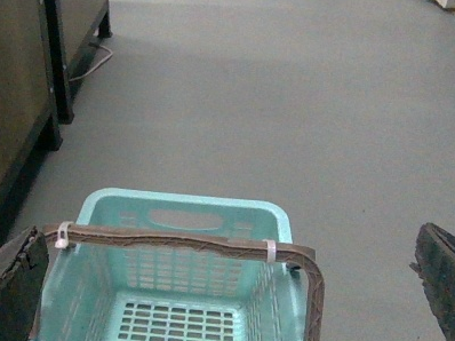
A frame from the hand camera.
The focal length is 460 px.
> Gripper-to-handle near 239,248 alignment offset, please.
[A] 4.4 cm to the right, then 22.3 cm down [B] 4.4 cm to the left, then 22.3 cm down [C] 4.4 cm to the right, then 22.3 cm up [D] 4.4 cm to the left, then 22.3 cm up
A
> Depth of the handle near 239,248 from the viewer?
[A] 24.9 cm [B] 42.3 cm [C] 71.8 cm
B
